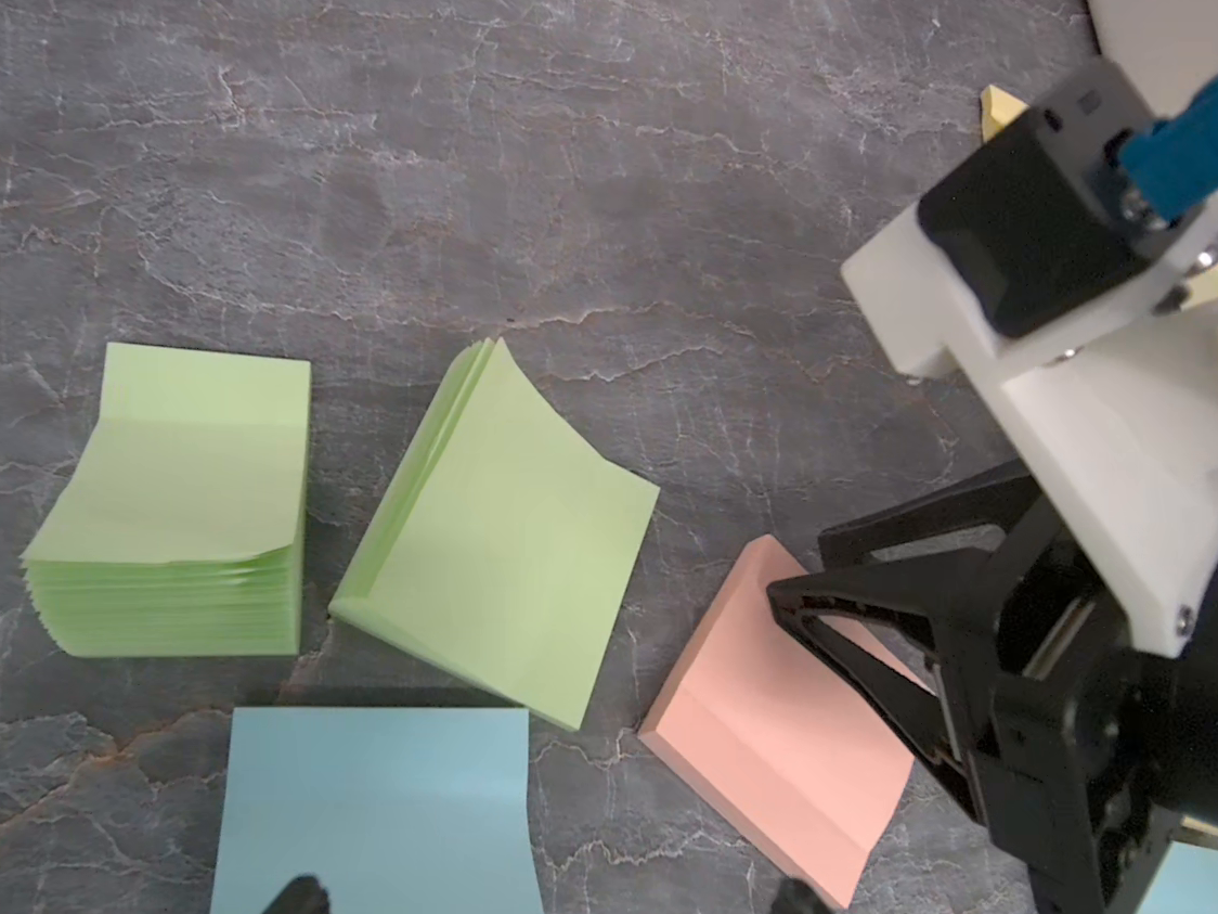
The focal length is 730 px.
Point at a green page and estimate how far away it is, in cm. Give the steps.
Pixel: (493, 592)
Opposite edges: (452, 671), (573, 428)
Size in the image = sqrt((573 - 452)^2 + (671 - 428)^2) = 271 px
Actual size ≈ 7.5 cm
Distance = focal length * actual size / size in the image = 730 * 7.5 / 271 = 20.2 cm
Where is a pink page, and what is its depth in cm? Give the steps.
Pixel: (775, 742)
Opposite edges: (696, 630), (894, 809)
Size in the image = sqrt((894 - 696)^2 + (809 - 630)^2) = 267 px
Actual size ≈ 8.1 cm
Distance = focal length * actual size / size in the image = 730 * 8.1 / 267 = 22.1 cm
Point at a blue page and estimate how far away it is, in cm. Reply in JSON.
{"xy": [378, 800], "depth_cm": 18.2}
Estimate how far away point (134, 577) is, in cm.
14.8
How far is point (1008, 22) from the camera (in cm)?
38.4
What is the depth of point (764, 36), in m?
0.318
